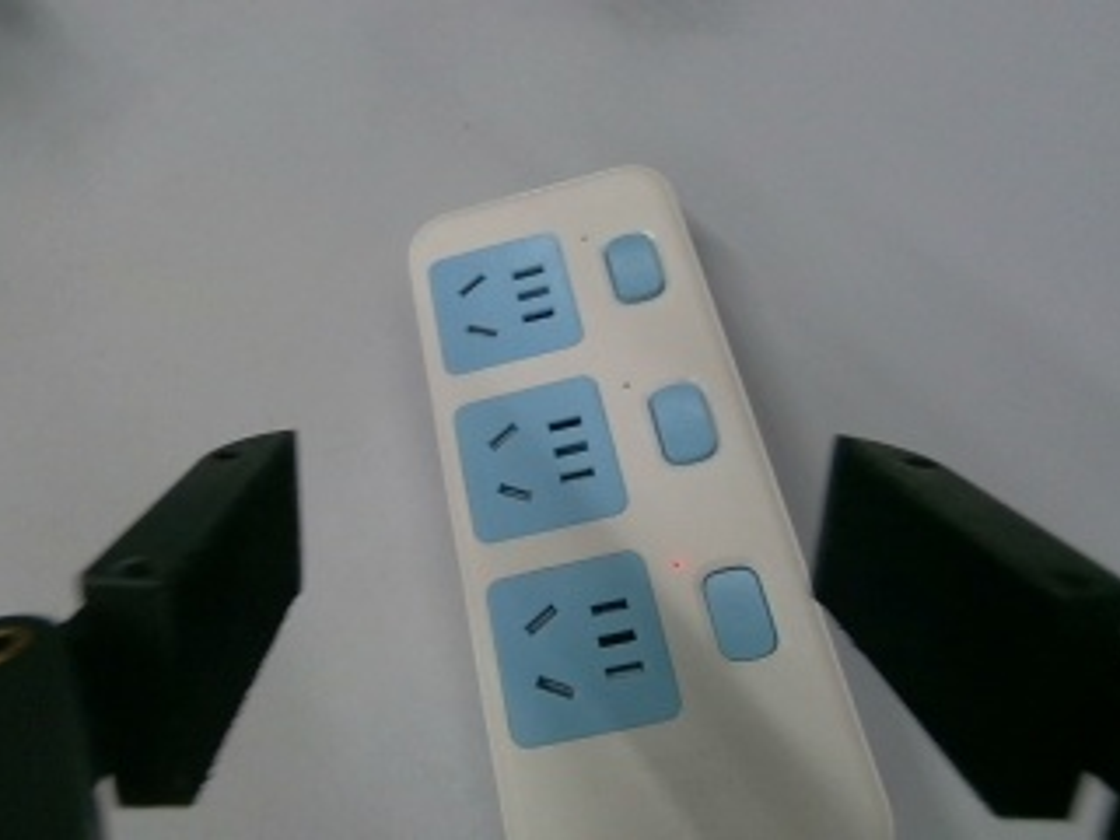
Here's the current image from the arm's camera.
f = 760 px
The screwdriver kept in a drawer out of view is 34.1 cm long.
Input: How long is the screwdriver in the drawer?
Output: The screwdriver is 34.1 cm long.
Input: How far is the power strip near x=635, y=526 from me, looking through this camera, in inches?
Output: 6.3 inches
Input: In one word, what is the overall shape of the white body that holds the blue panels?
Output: Rectangle
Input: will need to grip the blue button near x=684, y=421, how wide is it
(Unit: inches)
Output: 0.5 inches
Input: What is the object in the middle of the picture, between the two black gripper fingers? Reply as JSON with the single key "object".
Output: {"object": "power strip"}
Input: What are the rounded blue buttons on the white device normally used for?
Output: Switching things on and off
